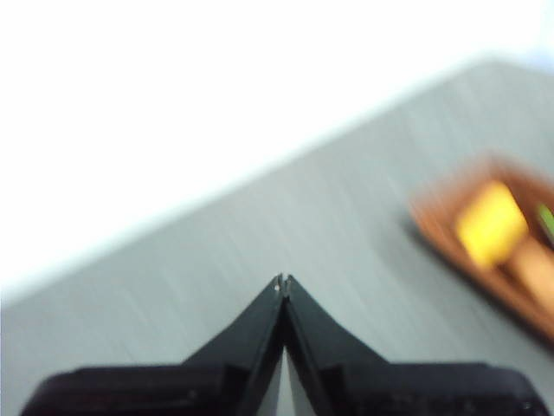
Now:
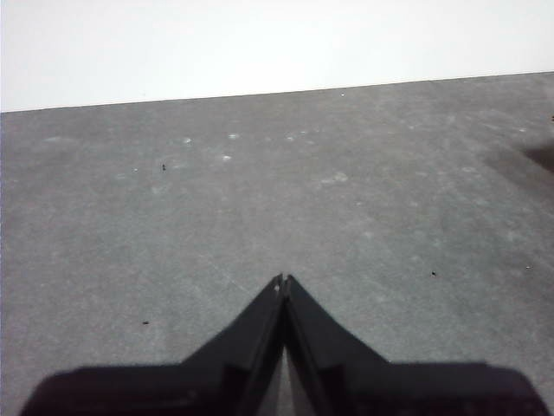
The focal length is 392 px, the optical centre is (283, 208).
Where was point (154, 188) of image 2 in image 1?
hidden
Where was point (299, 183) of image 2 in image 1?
hidden
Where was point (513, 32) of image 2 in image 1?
[369, 76]
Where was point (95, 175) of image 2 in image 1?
hidden
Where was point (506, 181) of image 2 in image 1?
[389, 274]
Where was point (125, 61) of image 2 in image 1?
[44, 231]
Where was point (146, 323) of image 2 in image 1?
out of view
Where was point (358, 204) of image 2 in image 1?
hidden
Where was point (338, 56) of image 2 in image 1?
[231, 151]
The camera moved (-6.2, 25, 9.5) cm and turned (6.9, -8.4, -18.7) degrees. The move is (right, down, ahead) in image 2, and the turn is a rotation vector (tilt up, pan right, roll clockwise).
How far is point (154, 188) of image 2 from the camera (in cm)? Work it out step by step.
Same point in image 1: hidden, so can't triangulate
Depth ≈ 43.5 cm
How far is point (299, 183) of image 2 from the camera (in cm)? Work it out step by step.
Same point in image 1: hidden, so can't triangulate
Depth ≈ 44.1 cm
